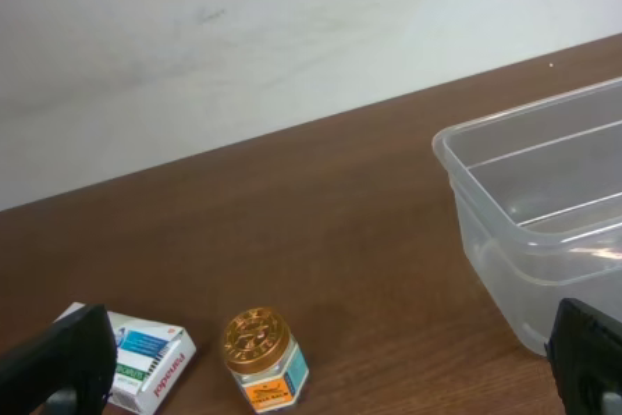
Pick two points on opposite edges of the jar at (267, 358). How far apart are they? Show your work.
True size ≈ 3.9 cm
Endpoints: (234, 376), (296, 343)
Size in pixels = √((296 - 234)² + (376 - 343)²) = 70 px
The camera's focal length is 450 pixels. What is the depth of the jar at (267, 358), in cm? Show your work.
Depth = focal length × true size / size in pixels = 450 × 3.9 / 70 = 25.1 cm
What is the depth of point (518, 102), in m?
0.544
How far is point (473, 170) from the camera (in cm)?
32.4
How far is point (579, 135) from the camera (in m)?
0.327
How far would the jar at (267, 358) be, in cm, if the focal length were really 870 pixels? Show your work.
Depth = focal length × true size / size in pixels = 870 × 3.9 / 70 = 48.5 cm
